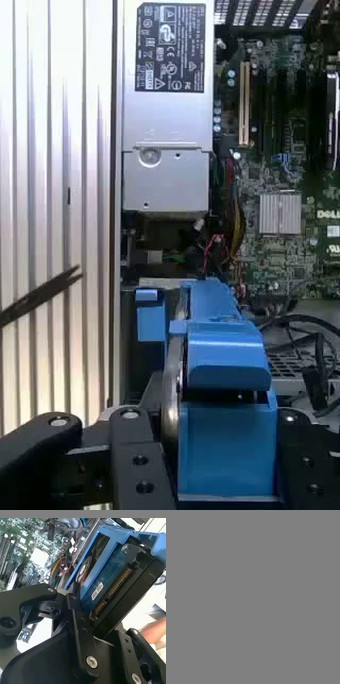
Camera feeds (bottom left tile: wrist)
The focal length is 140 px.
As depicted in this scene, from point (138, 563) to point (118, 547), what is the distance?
3.2cm

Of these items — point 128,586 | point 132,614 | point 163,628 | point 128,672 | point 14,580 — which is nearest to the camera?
point 128,672

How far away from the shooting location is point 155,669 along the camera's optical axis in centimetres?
9.0

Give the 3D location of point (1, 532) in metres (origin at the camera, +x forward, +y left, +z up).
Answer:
(0.372, 0.225, 0.188)

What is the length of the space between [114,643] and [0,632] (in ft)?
0.23

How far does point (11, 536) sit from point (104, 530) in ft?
1.10

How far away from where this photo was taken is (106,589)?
0.10 m

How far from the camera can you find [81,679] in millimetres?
61

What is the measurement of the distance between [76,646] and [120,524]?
0.26 m

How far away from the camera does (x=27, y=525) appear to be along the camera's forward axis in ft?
1.22

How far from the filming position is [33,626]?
43.4 cm

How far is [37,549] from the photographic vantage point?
400 millimetres

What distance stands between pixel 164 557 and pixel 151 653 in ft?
0.22

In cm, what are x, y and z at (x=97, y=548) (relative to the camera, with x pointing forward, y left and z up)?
(15.6, -1.7, 6.0)

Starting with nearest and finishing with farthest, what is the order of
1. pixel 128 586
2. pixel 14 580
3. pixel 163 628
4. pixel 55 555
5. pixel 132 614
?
pixel 128 586
pixel 14 580
pixel 55 555
pixel 132 614
pixel 163 628

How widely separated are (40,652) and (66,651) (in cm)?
1.4

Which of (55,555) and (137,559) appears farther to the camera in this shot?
(55,555)

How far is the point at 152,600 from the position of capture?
52.2cm

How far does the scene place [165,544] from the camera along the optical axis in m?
0.08

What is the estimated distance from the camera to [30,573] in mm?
442

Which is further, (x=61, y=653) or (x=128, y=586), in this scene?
(x=128, y=586)

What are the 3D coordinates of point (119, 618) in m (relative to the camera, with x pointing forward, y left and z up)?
(0.097, -0.026, -0.012)
